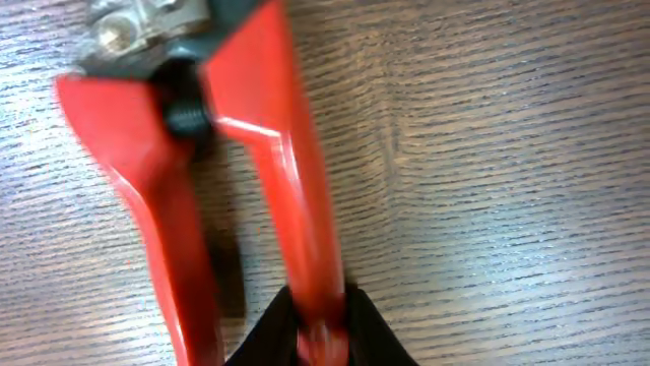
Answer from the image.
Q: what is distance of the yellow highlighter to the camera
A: I can't tell, because I don't see any yellow highlighter.
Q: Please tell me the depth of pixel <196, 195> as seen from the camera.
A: 3.5 inches
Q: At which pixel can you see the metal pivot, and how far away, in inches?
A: <132, 24>, 2.9 inches
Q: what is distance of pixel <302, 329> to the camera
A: 3.2 inches
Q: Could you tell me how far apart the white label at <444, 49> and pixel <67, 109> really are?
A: I'd need a view that shows the white label, and this one doesn't.
